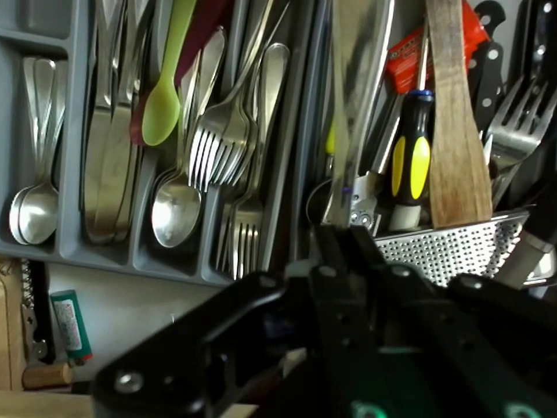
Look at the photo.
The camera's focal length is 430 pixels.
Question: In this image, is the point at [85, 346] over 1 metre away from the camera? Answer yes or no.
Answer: No.

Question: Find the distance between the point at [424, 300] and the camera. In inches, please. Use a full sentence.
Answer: The distance between the lens and the point at [424, 300] is 4.2 inches.

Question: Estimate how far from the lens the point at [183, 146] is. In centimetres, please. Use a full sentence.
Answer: The camera sees the point at [183, 146] at a depth of 37.5 centimetres.

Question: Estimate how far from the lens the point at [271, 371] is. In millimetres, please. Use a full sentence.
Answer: The point at [271, 371] appears at a camera distance of 123 millimetres.

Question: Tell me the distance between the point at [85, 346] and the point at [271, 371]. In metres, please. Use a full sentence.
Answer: The point at [271, 371] lies at a distance from the point at [85, 346] of about 0.373 metres.

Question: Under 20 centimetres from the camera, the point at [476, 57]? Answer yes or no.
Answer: No.

